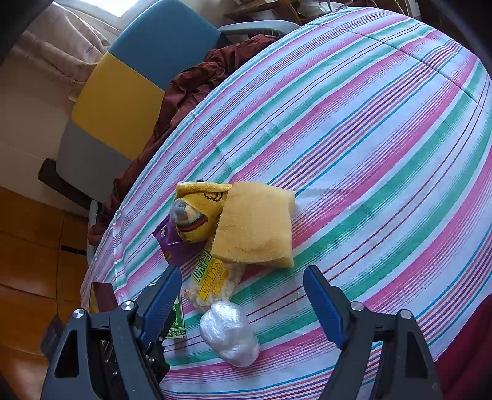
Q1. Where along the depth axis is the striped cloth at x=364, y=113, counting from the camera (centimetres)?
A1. 14 cm.

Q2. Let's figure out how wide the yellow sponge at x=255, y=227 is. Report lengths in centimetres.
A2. 5 cm.

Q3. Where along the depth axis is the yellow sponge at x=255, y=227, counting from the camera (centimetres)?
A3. 13 cm.

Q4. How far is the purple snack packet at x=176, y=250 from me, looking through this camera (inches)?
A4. 8 in.

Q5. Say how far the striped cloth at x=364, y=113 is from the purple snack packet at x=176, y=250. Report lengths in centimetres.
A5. 26 cm.

